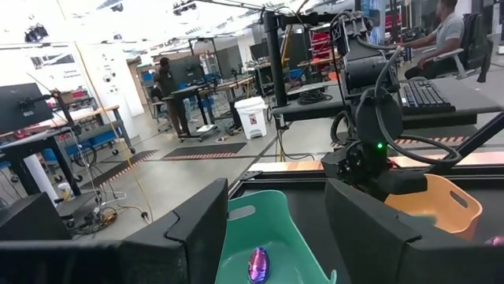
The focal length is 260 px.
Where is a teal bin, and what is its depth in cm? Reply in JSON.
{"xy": [261, 226], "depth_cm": 52.1}
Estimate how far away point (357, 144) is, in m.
0.393
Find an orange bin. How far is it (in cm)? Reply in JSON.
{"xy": [445, 203], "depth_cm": 47.4}
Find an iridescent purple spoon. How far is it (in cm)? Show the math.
Location: (260, 259)
Edge pixels: (248, 265), (268, 265)
Size in pixels = 268 - 248 = 20 px
Actual size: about 3.7 cm
Depth = focal length * actual size / size in pixels = 260 * 3.7 / 20 = 48.1 cm
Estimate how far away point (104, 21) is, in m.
4.562
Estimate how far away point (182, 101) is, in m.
4.652
